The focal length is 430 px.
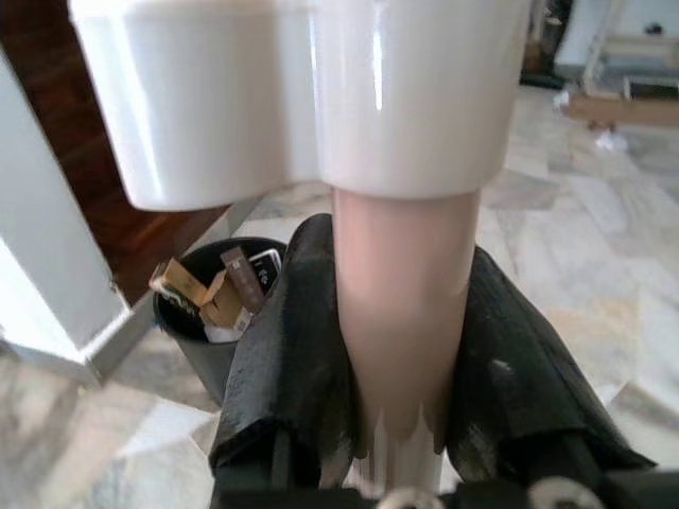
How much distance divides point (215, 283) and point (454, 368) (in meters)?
0.764

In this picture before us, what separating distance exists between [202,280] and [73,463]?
40.5 cm

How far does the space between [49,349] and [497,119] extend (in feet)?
3.460

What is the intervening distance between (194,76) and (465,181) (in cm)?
4.3

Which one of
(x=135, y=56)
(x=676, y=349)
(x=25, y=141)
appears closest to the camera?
(x=135, y=56)

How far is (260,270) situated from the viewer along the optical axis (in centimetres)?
83.6

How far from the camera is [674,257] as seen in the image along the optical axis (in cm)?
112.6

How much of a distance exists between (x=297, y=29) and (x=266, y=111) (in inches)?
0.50

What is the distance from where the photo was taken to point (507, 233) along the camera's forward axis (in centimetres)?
122.6

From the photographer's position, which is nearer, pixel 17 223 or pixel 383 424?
pixel 383 424

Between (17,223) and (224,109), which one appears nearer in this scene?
(224,109)

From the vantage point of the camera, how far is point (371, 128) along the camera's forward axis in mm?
61

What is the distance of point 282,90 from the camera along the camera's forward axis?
6.5 cm

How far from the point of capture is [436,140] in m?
0.060

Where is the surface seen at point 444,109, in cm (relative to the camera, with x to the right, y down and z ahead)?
(1.4, -1.9, 5.8)

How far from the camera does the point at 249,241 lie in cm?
82.0

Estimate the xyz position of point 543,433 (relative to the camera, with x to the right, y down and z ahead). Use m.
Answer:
(0.033, 0.030, 0.069)

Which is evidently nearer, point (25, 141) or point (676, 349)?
point (25, 141)

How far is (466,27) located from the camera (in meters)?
0.053

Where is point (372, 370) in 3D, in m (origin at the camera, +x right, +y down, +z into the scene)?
(0.004, 0.017, 0.060)

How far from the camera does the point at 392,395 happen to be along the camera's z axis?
61mm

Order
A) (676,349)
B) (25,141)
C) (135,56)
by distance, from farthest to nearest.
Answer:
(676,349) > (25,141) > (135,56)

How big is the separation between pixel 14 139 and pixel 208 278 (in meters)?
0.374
